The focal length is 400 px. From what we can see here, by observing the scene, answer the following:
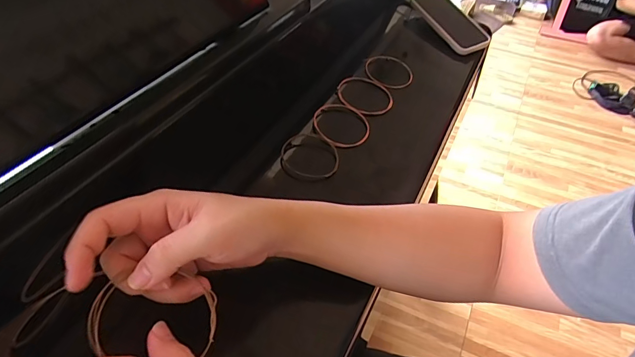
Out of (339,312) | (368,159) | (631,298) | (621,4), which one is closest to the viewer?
(631,298)

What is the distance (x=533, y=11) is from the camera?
2.222 meters

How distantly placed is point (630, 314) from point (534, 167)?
1.391 metres

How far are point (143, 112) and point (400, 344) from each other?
954 mm

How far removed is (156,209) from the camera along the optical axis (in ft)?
0.865

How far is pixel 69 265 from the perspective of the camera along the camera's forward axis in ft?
0.766

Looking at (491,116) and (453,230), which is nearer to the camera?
(453,230)

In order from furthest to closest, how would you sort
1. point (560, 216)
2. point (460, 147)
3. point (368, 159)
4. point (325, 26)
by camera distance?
point (460, 147) > point (325, 26) > point (368, 159) > point (560, 216)

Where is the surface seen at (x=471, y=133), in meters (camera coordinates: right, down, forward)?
(0.635, -0.183, 1.588)

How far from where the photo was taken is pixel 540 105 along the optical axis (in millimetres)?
1745

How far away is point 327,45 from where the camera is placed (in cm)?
65.1

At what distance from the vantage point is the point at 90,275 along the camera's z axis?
0.240 meters

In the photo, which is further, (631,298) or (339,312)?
(339,312)

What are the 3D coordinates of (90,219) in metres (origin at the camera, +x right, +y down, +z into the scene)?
(-0.133, 0.024, 0.248)

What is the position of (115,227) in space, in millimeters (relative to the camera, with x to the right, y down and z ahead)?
(-122, 30, 254)

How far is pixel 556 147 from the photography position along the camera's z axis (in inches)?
61.36

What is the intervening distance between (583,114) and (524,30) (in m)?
0.680

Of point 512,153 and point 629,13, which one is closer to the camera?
point 512,153

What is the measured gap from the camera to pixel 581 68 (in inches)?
76.06

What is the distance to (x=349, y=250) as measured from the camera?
0.319 meters

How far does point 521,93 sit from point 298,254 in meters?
1.826

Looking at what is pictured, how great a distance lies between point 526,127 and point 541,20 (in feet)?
3.169

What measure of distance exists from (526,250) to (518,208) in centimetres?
119.7
